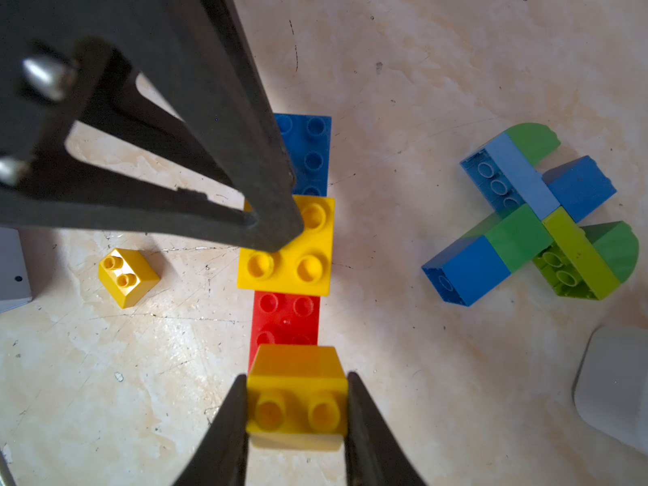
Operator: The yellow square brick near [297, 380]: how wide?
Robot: 3.1 centimetres.
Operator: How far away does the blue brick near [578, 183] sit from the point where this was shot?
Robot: 19.6 centimetres.
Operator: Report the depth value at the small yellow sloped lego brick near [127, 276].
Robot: 19.4 centimetres.
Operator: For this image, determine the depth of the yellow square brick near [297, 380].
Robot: 8.5 centimetres.
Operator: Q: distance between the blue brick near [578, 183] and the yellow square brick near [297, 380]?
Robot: 24.7 centimetres.
